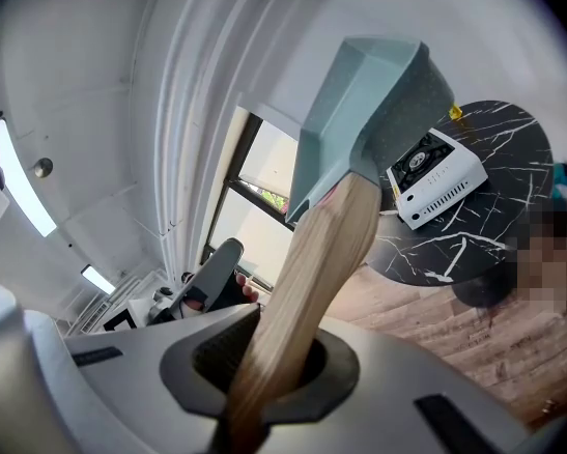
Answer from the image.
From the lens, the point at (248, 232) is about 2.4 m away.
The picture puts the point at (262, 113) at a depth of 1.0 m.
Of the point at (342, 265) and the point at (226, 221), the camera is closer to the point at (342, 265).
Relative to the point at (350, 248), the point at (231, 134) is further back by 1.2 m.
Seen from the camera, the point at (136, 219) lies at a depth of 2.4 m.
